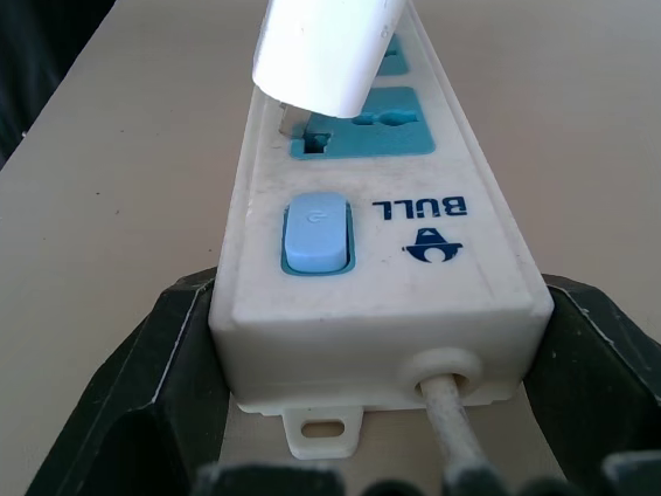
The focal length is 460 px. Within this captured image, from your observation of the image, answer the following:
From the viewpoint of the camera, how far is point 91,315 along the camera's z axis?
112mm

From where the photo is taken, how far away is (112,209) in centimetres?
13.9

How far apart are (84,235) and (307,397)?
8.7 centimetres

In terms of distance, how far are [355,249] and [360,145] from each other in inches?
1.24

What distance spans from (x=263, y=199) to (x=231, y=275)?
2.0 cm

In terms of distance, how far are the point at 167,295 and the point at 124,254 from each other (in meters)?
0.058

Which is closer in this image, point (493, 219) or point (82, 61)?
point (493, 219)

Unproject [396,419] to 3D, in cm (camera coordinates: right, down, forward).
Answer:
(1.4, 3.5, 9.6)

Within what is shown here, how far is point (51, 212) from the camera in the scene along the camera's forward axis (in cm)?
13.9

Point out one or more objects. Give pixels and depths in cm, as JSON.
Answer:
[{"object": "power strip", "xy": [374, 262], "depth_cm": 7.9}, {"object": "white charger", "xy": [333, 28], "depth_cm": 7.7}]

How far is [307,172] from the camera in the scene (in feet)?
0.317

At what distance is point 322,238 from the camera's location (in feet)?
0.256

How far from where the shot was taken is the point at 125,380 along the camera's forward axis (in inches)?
2.42

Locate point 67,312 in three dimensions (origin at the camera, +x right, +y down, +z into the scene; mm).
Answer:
(-64, 16, 113)

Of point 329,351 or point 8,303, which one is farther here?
point 8,303

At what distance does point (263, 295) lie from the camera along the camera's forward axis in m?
0.074

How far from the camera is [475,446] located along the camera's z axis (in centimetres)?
7.0
